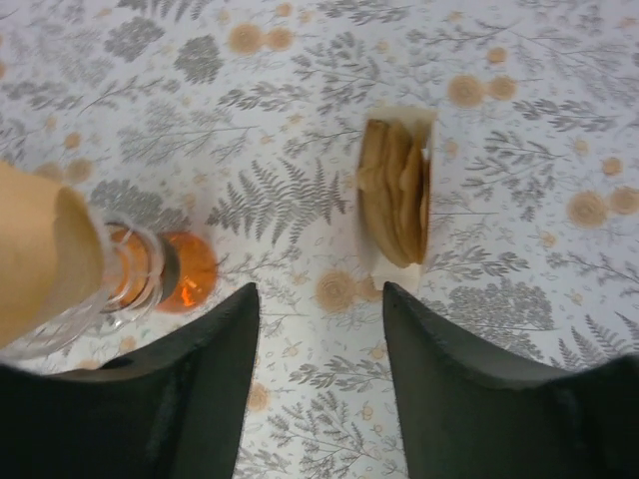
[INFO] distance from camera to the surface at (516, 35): 43.7 centimeters
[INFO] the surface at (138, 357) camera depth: 8.0 centimeters
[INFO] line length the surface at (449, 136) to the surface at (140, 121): 35.8 centimeters
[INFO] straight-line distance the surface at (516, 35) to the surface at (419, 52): 11.0 centimeters
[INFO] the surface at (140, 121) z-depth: 45.9 centimeters
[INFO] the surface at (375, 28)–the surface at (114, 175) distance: 34.9 centimeters
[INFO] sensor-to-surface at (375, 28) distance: 45.0 centimeters
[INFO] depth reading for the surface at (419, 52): 44.3 centimeters
